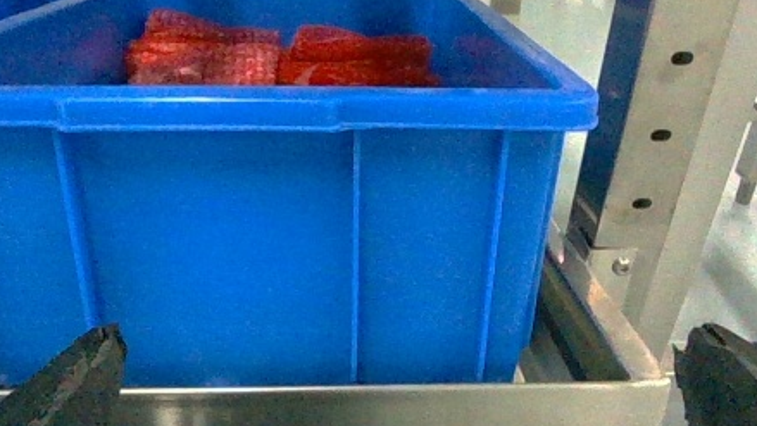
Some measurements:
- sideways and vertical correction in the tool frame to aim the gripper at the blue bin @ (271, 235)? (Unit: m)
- Move the gripper 0.042 m left and 0.115 m down.
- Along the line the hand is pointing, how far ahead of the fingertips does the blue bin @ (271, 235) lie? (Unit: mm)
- 199 mm more.
